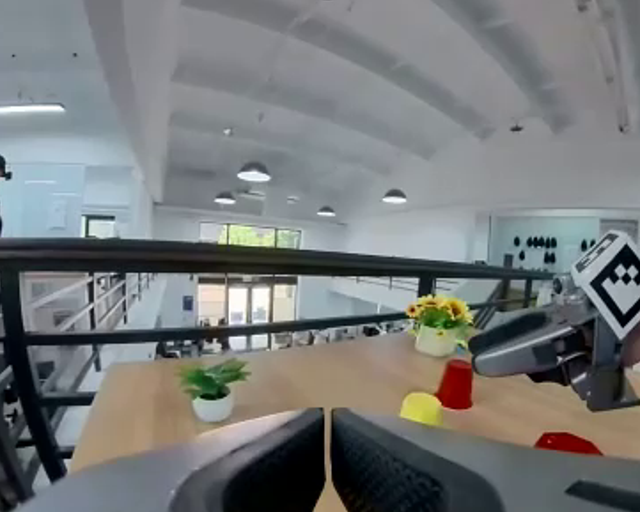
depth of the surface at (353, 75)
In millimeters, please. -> 3639 mm
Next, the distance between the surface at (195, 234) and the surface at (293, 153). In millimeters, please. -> 3002 mm
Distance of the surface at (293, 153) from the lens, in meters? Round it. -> 5.98 m
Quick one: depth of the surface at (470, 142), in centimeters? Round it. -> 503 cm
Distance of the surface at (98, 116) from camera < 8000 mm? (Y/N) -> Y
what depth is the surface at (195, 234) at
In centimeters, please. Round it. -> 617 cm
